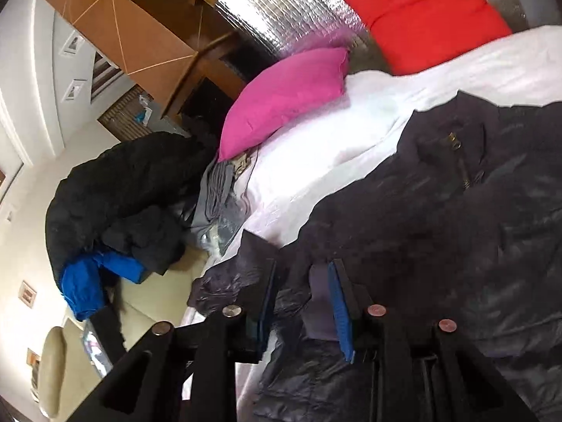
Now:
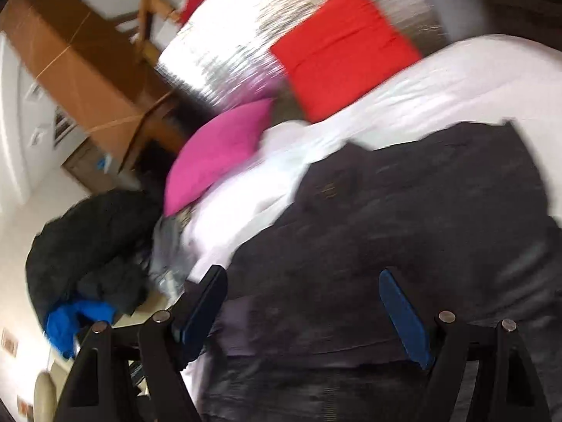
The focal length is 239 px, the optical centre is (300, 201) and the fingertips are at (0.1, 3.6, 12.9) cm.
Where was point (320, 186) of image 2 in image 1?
[430, 136]
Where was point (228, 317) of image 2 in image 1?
[313, 289]
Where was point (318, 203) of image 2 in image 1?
[439, 153]
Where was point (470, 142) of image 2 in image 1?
out of view
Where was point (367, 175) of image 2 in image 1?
[494, 131]
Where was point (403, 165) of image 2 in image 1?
[536, 127]
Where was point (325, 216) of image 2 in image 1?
[450, 170]
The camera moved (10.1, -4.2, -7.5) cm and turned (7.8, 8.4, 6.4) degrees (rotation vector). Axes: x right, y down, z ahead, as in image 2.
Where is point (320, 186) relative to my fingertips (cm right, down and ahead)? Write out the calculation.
Match in image 1: (430, 136)
Lens distortion: too large to triangulate
Depth ≈ 38.5 cm
Right of the camera = (x - centre x) * depth / focal length = (320 - 300) * 38.5 / 239 = 3.2 cm
Down from the camera = (y - centre y) * depth / focal length = (186 - 201) * 38.5 / 239 = -2.4 cm
Offset = (right, down, depth) - fingertips = (3.2, -2.4, 38.5) - (0.1, 3.6, 12.9) = (3.1, -6.0, 25.6) cm
Is that point where the fingertips would close? no
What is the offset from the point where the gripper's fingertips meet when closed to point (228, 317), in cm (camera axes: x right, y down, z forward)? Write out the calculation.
Match in image 1: (313, 289)
Lens distortion: too large to triangulate
Depth ≈ 29.4 cm
Right of the camera ≈ -10.0 cm
Down from the camera ≈ 16.2 cm
Offset = (right, down, depth) - fingertips = (-10.0, 16.2, 29.4) - (0.1, 3.6, 12.9) = (-10.1, 12.6, 16.5) cm
Is that point where the fingertips would close? no
